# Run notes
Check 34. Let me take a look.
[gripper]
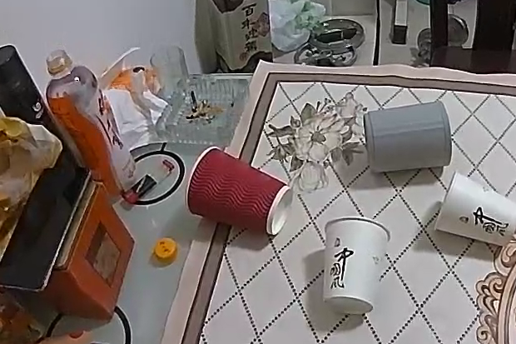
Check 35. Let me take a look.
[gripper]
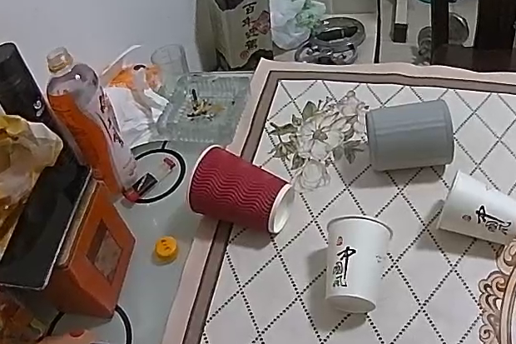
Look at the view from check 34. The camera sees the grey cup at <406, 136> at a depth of 62.0 cm.
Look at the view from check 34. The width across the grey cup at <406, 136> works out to 10.8 cm.
